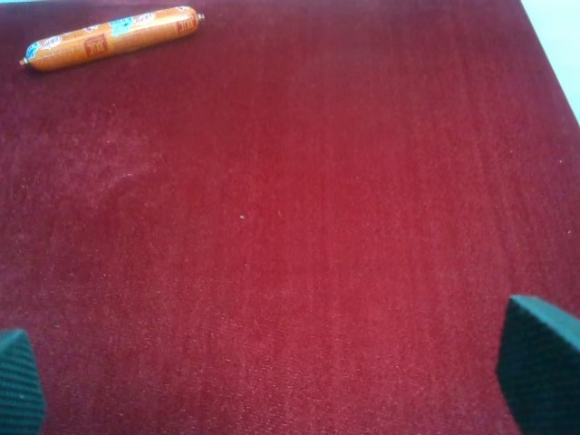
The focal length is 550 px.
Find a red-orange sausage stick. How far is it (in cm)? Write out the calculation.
Location: (130, 33)
Endpoints: (20, 61), (203, 15)
Size in pixels = sqrt((203 - 20)**2 + (61 - 15)**2) = 189 px
Real size ~ 18.2 cm
Depth = focal length * real size / size in pixels = 550 * 18.2 / 189 = 53.0 cm
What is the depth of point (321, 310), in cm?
40.2
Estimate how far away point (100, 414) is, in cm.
35.6
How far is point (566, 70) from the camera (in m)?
0.567
